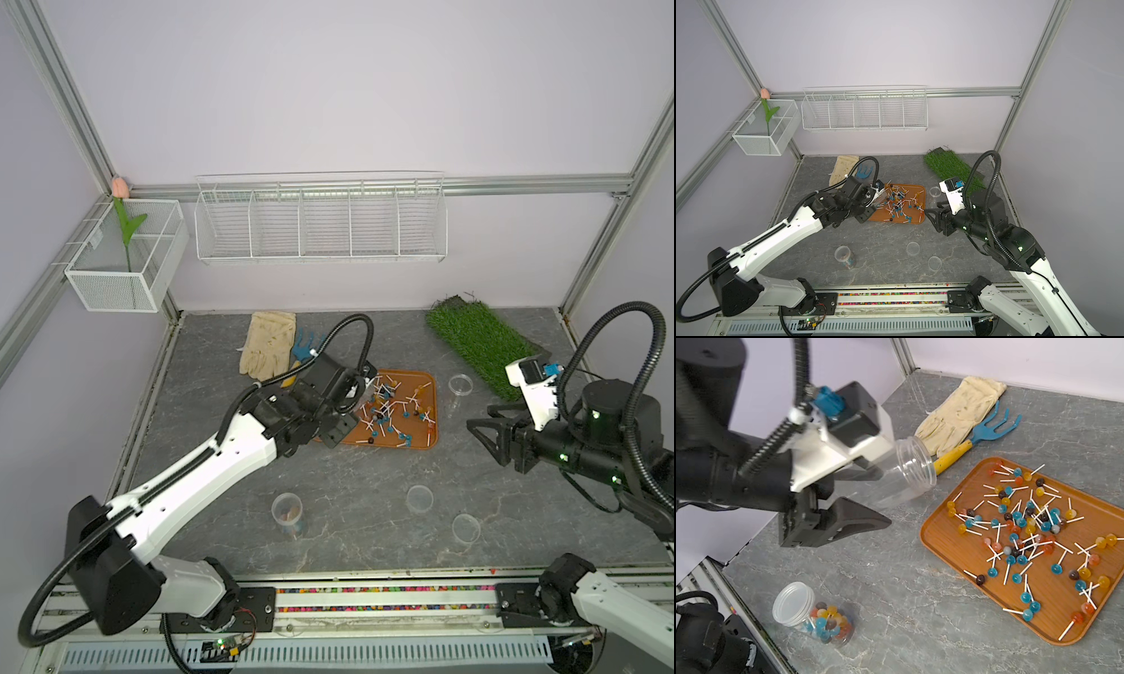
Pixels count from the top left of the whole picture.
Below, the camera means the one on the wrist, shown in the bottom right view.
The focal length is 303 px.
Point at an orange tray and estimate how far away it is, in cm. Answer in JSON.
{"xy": [1115, 526], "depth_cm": 45.4}
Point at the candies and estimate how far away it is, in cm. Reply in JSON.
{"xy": [1022, 535], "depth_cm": 49.3}
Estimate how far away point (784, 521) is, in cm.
24.7
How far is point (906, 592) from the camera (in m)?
0.502
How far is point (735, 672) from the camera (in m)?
0.483
